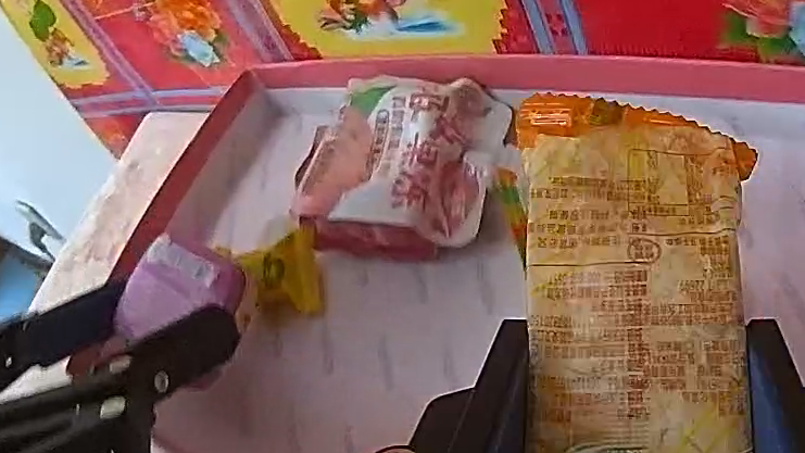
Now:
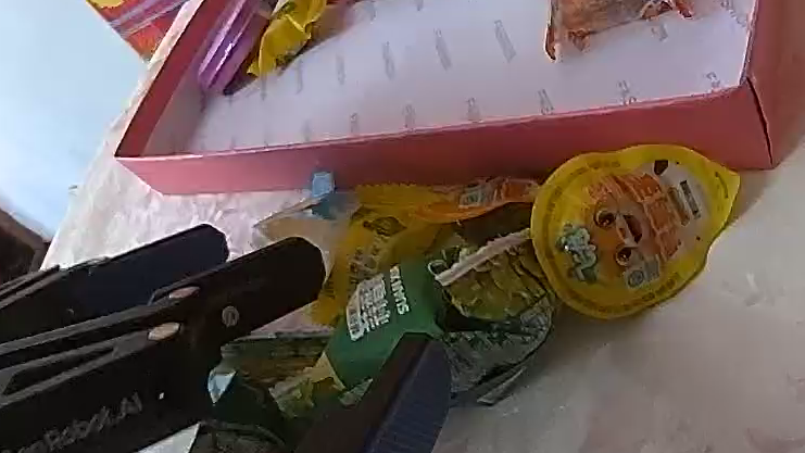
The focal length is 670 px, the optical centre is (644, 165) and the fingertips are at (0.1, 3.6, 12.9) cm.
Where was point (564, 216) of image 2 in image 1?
out of view
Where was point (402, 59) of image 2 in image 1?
[401, 364]
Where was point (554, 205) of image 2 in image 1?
out of view
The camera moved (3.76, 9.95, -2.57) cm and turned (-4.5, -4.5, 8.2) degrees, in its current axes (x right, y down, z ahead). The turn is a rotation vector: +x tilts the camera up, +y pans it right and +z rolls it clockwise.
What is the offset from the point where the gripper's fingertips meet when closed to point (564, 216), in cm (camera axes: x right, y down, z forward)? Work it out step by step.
Match in image 1: out of view, so can't triangulate
Depth: about 14.3 cm
Right of the camera = (x - centre x) * depth / focal length = (564 - 644) * 14.3 / 670 = -1.7 cm
Down from the camera = (y - centre y) * depth / focal length = (216 - 165) * 14.3 / 670 = 1.1 cm
Offset = (right, down, depth) - fingertips = (-1.7, 1.1, 14.3) - (0.1, 3.6, 12.9) = (-1.8, -2.5, 1.4) cm
Is that point where the fingertips would close? no
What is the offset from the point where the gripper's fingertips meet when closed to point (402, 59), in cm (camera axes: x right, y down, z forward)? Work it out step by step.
Match in image 1: (401, 364)
Lens distortion: too large to triangulate
Depth: about 23.6 cm
Right of the camera: about -9.0 cm
Down from the camera: about -4.0 cm
Offset = (right, down, depth) - fingertips = (-9.0, -4.0, 23.6) - (0.1, 3.6, 12.9) = (-9.1, -7.6, 10.7) cm
Is that point where the fingertips would close? no
